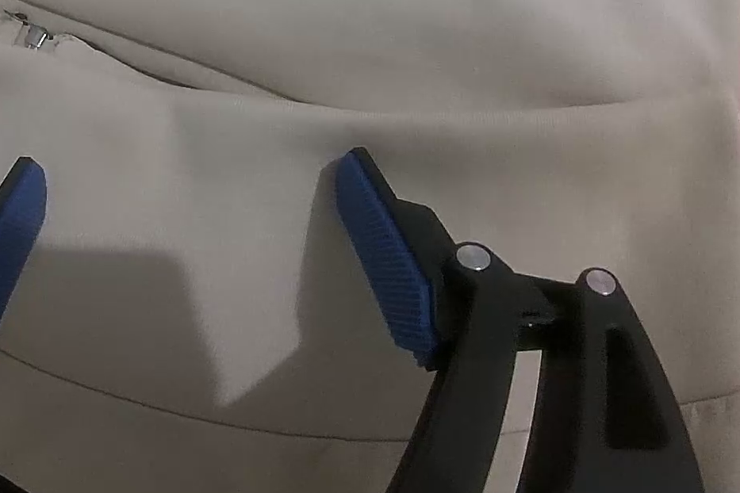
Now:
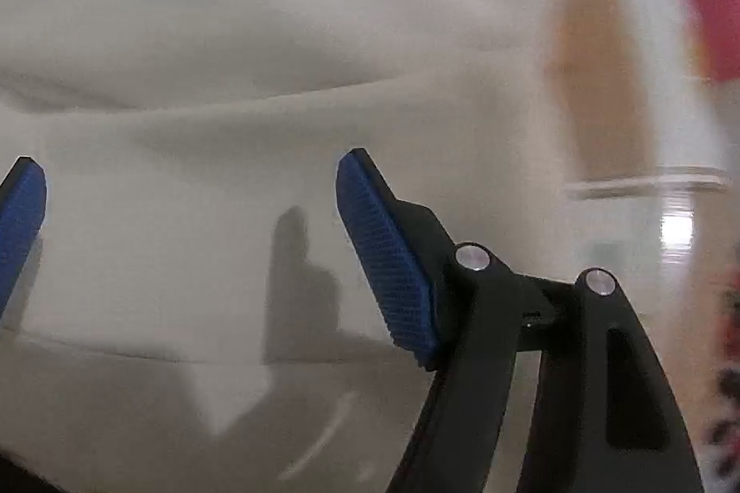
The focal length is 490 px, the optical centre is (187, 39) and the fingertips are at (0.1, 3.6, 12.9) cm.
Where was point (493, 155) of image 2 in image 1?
[711, 196]
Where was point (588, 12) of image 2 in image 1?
out of view
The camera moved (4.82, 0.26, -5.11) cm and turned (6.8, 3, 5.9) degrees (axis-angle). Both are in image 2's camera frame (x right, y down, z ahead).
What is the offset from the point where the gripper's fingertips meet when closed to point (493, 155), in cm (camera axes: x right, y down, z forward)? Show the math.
In image 1: (711, 196)
Lens distortion: too large to triangulate
Estimated depth ≈ 11.7 cm
Right of the camera ≈ 8.7 cm
Down from the camera ≈ 3.3 cm
From the fingertips = (right, down, depth) − fingertips = (8.7, 3.3, 11.7) − (0.1, 3.6, 12.9) = (8.6, -0.3, -1.2) cm
Between the fingers? no
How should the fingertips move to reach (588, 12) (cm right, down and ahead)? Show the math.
In image 1: out of view, so can't triangulate
Estimated depth ≈ 14.4 cm
Right of the camera ≈ 15.8 cm
Down from the camera ≈ -1.1 cm
From the fingertips = (right, down, depth) − fingertips = (15.8, -1.1, 14.4) − (0.1, 3.6, 12.9) = (15.7, -4.7, 1.5) cm
Between the fingers? no
